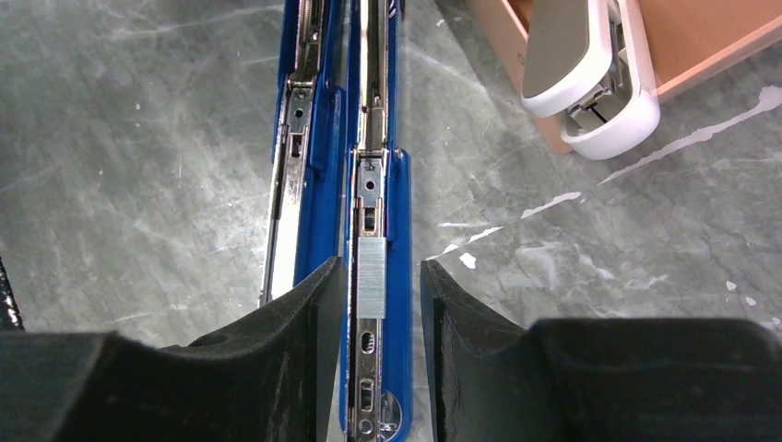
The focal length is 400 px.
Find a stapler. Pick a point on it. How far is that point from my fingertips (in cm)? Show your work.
Where the fingertips would meet: at (382, 269), depth ≈ 14.9 cm
Stapler: at (587, 83), depth ≈ 11.7 cm
Forward = object depth - fingertip depth = 11.7 - 14.9 = -3.2 cm
Right of the fingertips ≈ 6.2 cm
Down from the fingertips ≈ -5.9 cm
Total distance = √(forward² + right² + down²) = √((-3.2)² + 6.2² + (-5.9)²) = 9.1 cm
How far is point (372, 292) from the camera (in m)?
0.18
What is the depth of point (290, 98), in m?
0.19
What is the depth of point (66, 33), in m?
0.24
